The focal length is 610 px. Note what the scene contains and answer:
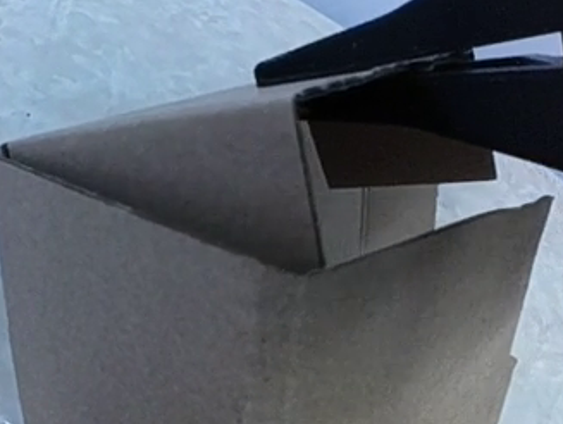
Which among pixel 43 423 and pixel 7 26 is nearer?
pixel 43 423

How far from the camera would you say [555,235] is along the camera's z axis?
400 millimetres

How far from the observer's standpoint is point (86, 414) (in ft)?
0.323

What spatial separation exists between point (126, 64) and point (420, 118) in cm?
25.0

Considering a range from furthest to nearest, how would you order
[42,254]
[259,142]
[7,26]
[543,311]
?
[543,311] → [7,26] → [42,254] → [259,142]

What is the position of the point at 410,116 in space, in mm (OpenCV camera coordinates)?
(24, -18, 111)

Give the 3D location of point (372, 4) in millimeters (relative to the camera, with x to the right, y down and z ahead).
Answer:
(93, -201, 569)

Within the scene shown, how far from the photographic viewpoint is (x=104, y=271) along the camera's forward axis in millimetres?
85

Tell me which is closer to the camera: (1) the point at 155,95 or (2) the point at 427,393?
(2) the point at 427,393

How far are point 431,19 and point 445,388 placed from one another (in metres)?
0.064

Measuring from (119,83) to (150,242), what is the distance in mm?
250

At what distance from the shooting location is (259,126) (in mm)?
68

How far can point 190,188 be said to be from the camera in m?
0.078

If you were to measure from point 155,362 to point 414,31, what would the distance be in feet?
0.226

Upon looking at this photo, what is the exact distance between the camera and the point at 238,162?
0.072 meters

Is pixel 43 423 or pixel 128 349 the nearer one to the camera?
pixel 128 349

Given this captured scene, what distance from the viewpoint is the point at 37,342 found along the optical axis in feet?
0.340

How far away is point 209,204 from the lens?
0.077 m

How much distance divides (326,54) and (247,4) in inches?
14.90

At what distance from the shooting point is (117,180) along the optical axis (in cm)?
8.6

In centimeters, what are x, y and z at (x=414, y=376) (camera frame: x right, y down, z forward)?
(2.1, 2.6, 9.2)

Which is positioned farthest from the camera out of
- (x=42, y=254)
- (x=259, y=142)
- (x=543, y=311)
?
(x=543, y=311)
